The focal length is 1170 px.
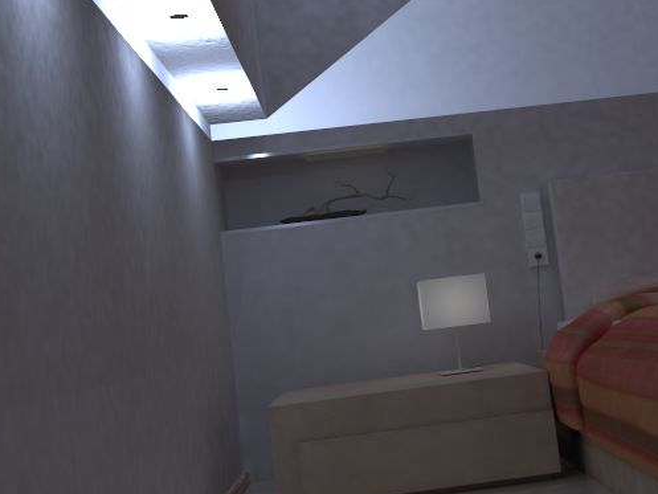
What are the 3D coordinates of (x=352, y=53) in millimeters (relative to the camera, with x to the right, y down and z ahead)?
(94, -765, 4624)

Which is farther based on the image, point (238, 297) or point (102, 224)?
point (238, 297)

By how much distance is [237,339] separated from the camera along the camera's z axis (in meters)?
4.56

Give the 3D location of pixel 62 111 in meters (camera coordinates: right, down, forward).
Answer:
(-0.49, -0.25, 2.24)

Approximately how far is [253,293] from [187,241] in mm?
934

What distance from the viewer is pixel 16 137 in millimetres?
1911

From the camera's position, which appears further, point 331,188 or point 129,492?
point 331,188

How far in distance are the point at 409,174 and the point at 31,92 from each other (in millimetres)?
2980

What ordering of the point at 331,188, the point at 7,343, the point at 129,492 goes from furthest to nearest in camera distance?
the point at 331,188
the point at 129,492
the point at 7,343

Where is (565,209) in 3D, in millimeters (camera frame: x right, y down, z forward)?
(910, -141, 4453)

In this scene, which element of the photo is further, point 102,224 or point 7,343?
point 102,224

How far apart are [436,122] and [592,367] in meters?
1.72

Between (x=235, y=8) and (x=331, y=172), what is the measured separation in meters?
1.36

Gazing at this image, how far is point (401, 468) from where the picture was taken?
3.57m

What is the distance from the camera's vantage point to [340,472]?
3579 mm

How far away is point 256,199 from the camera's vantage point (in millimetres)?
4897

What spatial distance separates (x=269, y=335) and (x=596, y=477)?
155 centimetres

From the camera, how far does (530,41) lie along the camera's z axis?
460cm

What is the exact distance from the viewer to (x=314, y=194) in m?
4.89

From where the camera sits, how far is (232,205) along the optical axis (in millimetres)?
4899

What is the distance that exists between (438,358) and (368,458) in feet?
3.35

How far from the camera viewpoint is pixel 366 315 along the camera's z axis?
4.55 metres

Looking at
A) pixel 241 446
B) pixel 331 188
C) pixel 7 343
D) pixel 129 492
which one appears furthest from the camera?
pixel 331 188
